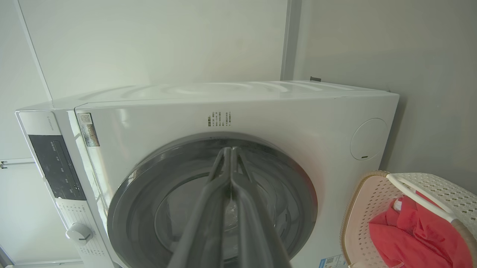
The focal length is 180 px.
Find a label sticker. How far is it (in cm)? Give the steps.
Position in the image: (219, 119)
Edges: (207, 119), (231, 119)
Size in the image = 231 - 207 = 24 px
Real size ≈ 4.9 cm
Depth = focal length · real size / size in the image = 180 · 4.9 / 24 = 36.8 cm
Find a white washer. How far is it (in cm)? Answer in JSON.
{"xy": [95, 131], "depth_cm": 35.0}
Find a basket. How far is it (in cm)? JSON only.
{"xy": [383, 186], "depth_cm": 38.8}
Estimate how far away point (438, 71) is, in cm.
35.6
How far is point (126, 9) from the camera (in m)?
0.75
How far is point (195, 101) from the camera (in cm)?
36.2
